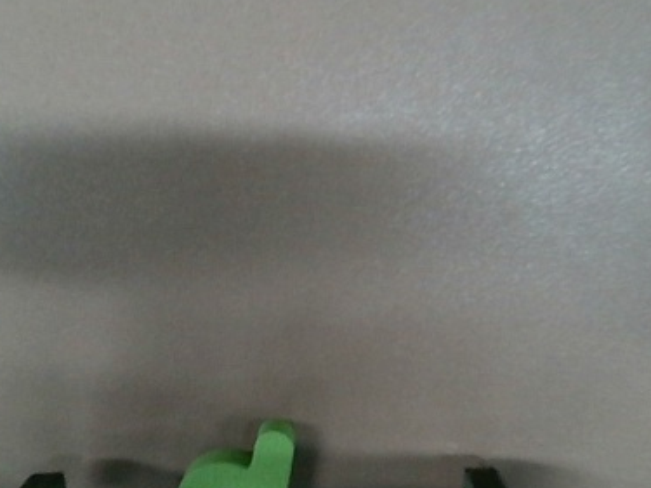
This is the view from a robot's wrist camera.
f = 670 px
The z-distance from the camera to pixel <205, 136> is 145 mm.
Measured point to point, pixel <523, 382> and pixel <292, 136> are 74 mm apart.
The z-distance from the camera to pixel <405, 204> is 145 mm.
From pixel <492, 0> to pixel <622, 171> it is 45 mm.
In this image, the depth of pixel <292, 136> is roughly 145 mm.
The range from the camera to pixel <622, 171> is 144 mm.
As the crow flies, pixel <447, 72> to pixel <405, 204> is 29 mm.
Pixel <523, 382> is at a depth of 148 mm.
